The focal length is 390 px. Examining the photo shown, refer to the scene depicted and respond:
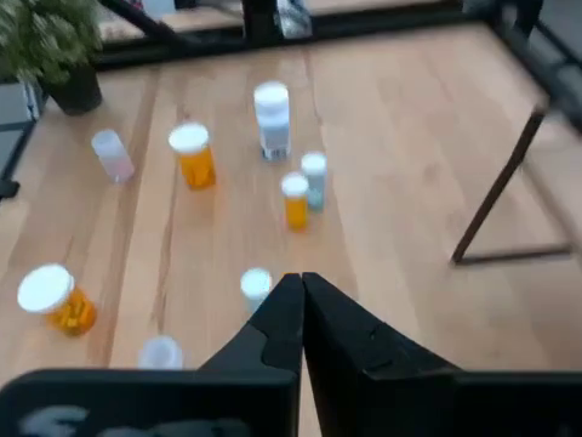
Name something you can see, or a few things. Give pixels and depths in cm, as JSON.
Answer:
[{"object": "potted plant", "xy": [29, 44], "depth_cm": 43.8}]

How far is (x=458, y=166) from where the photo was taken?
1.549 ft

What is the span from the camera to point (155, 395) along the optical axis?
34mm

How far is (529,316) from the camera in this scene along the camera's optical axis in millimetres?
360

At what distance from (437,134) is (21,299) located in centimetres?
48.6

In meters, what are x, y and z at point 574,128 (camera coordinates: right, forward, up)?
(0.341, 0.500, 0.109)

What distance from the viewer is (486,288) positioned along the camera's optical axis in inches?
14.85

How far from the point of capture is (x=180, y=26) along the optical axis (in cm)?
70.2

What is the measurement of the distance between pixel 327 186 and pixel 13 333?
0.361m

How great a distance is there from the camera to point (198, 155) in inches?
16.90

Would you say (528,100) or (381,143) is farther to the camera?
(528,100)

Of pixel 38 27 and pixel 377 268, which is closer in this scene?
pixel 377 268

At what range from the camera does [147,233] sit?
1.409 feet

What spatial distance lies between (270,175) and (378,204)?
0.131 m

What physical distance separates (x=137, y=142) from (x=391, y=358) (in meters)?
0.533

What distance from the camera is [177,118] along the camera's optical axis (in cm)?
55.5

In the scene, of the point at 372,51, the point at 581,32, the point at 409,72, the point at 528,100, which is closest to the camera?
the point at 528,100

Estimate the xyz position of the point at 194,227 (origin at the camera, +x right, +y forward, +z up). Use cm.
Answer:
(-10.8, 43.3, -1.0)
